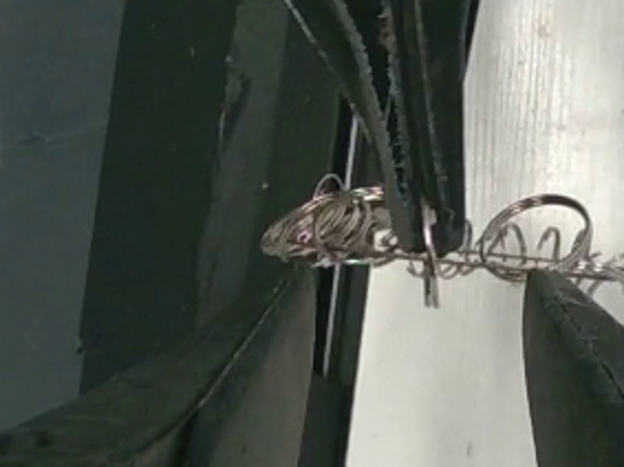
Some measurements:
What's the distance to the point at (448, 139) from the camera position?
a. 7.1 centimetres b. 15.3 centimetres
b. 15.3 centimetres
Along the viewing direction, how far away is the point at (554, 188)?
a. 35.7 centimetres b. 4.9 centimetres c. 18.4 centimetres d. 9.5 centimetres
a. 35.7 centimetres
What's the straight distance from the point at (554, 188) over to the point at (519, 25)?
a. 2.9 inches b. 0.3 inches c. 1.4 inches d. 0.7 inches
a. 2.9 inches
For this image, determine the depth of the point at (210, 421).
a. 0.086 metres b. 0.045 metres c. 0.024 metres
a. 0.086 metres
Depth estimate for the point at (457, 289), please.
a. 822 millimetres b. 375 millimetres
b. 375 millimetres
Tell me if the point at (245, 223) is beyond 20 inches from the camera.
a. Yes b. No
b. No
